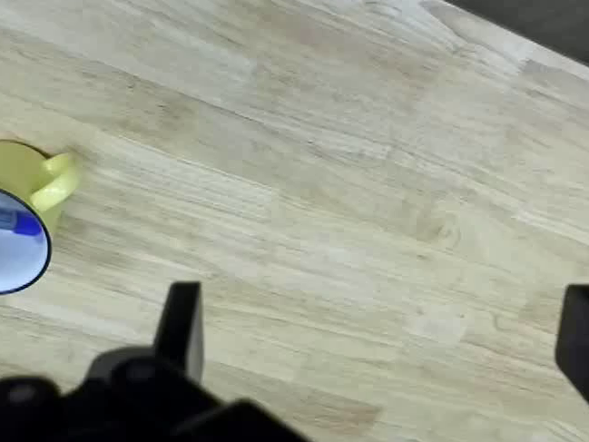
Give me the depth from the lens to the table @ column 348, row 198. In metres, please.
Roughly 0.583 metres from the viewpoint.

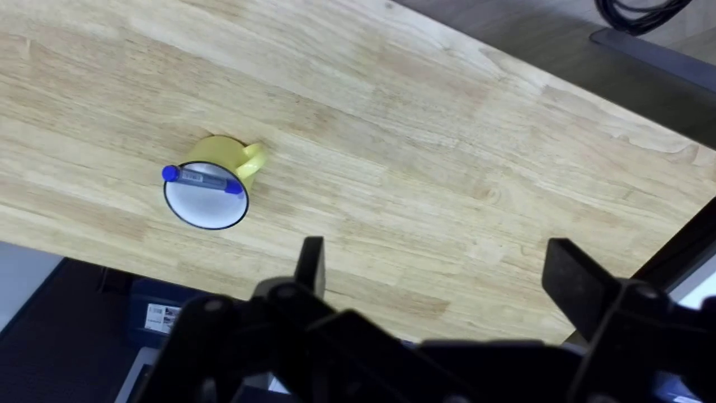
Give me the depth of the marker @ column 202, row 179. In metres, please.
Roughly 0.463 metres from the viewpoint.

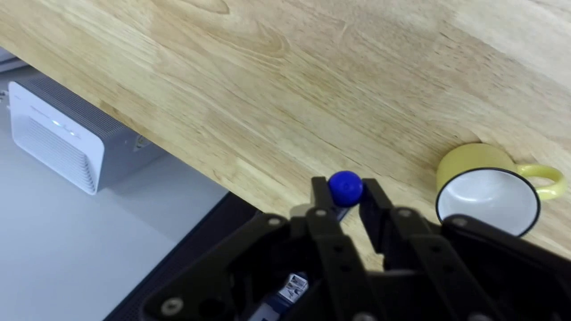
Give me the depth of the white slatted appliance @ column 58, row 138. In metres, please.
Roughly 0.981 metres from the viewpoint.

